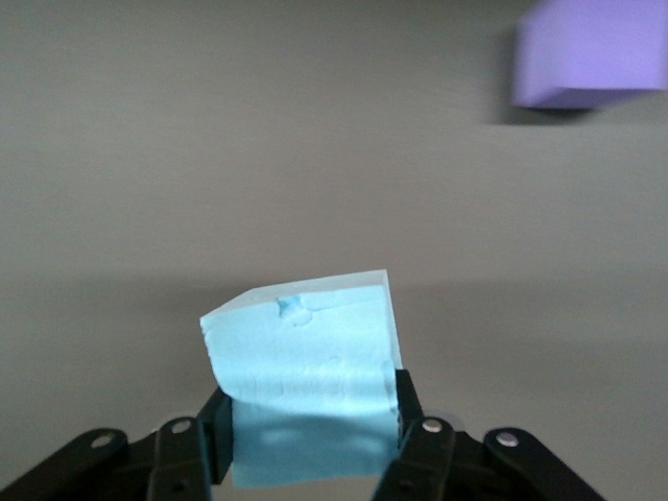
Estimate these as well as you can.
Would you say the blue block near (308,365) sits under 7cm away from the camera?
No.
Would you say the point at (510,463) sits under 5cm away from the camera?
No.
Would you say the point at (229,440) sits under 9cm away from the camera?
No.
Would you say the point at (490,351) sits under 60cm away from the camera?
Yes.
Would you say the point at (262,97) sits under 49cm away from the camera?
Yes.
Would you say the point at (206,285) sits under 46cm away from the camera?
Yes.
